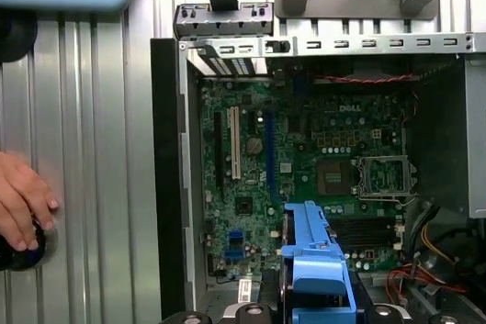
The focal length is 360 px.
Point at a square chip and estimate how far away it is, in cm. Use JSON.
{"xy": [333, 173], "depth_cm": 44.4}
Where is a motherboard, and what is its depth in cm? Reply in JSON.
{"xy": [280, 145], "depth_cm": 44.3}
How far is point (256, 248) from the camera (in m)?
0.443
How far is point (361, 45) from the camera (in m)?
0.288
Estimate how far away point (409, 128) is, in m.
0.441
